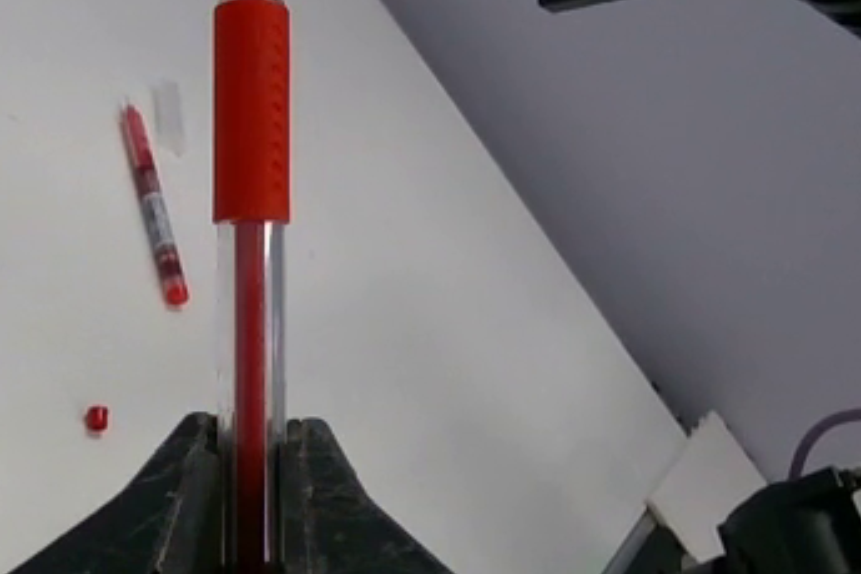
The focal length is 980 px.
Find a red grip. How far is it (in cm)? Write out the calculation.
Position in the image: (250, 26)
Edges: (252, 1), (252, 220)
Span in the image = 220 − 1 = 219 px
Real span ≈ 2.9 cm
Depth = focal length × real span ÷ span in the image = 980 × 2.9 ÷ 219 = 13.0 cm
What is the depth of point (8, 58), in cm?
46.1
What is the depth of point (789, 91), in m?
0.699
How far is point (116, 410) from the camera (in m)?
0.393
